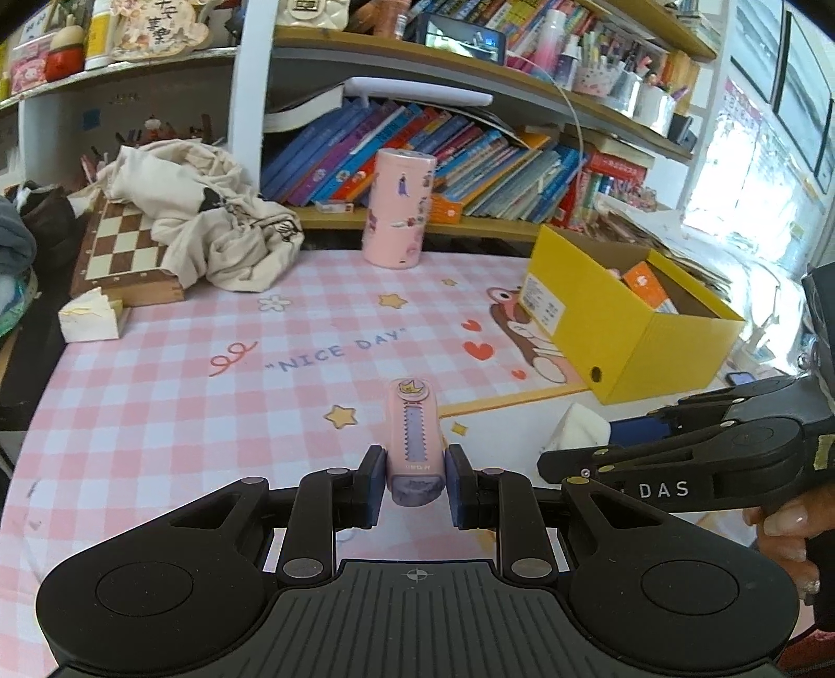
Operator: Were the white post at [250, 74] and the pink cylinder at [404, 175] swapped, would the camera then see the white post at [250, 74] to the right or left of the pink cylinder at [404, 175]?
Robot: Right.
Operator: If the hand sits mid-frame, which side of it, left or right, has less room to spare because of the white post at [250, 74]?
Robot: Left.
Operator: If columns are counted from the image's left edge, is the pink cylinder at [404, 175]'s column number minus the phone at [735, 377]'s negative or positive?
Robot: Negative.
Operator: If this photo were printed across a two-page spread, which page would the yellow cardboard box at [630, 351] be on, right or left?
Robot: Right.
